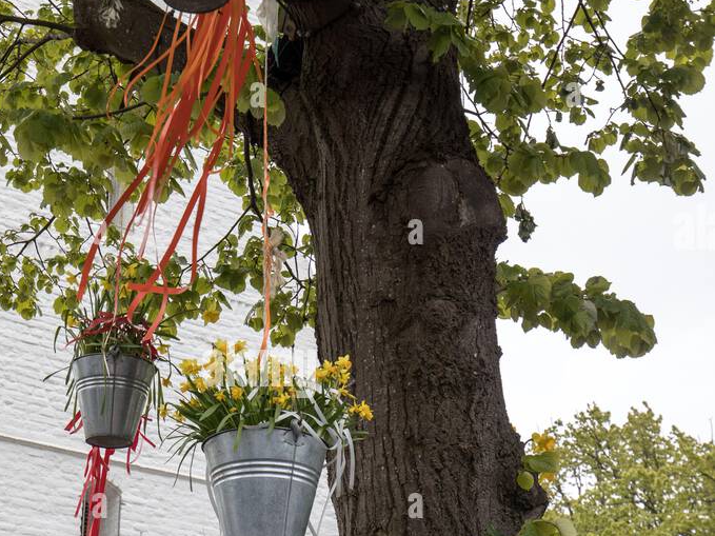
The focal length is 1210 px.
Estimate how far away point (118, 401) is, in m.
4.043
